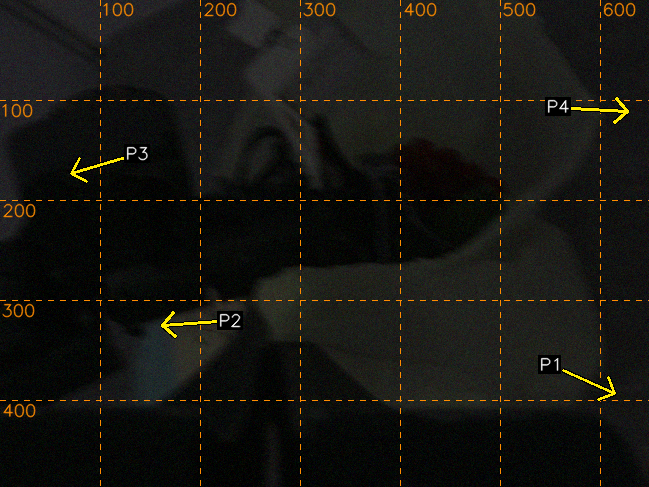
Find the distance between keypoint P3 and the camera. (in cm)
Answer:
19.6 cm.
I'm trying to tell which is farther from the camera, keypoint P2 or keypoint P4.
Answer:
That's keypoint P2.
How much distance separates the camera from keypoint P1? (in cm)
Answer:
Maybe 38.2 cm.
